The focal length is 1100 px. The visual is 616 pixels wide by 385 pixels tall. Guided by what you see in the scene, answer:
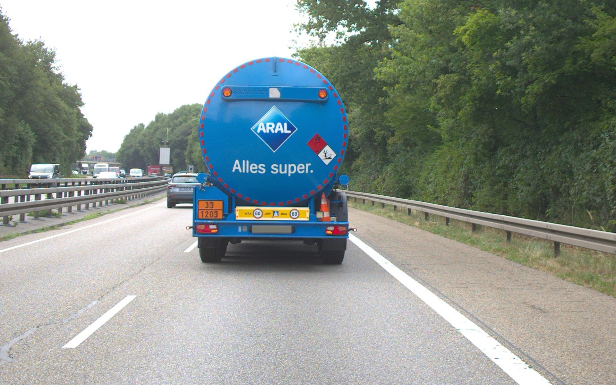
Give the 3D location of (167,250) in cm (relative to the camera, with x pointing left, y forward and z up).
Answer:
(294, 2327, -130)

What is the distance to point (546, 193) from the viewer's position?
32.7 metres

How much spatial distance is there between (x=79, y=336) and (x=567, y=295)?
23.1ft

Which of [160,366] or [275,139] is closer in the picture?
[160,366]

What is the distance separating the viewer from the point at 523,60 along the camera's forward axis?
29682 mm

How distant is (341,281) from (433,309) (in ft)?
11.9

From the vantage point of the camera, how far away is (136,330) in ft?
35.2

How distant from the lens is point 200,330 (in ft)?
35.6

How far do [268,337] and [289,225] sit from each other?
20.3 feet

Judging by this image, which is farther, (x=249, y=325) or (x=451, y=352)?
(x=249, y=325)

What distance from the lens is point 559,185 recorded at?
31.2 meters

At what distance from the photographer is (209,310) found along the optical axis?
1244cm

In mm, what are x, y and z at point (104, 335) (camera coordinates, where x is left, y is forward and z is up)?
(1897, 10349, -1377)

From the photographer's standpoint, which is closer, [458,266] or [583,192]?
[458,266]

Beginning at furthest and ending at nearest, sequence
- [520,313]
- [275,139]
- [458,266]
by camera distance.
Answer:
[458,266], [275,139], [520,313]

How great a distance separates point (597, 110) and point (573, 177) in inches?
95.4

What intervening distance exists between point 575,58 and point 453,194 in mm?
17769

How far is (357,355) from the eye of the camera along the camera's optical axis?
928 centimetres

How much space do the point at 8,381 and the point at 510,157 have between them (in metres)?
29.1

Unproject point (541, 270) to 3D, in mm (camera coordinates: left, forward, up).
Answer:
(-3985, 18644, -1385)

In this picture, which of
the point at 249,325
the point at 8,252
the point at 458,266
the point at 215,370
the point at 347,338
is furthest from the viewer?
the point at 8,252

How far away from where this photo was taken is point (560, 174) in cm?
3142

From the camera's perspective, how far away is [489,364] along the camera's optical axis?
889 centimetres
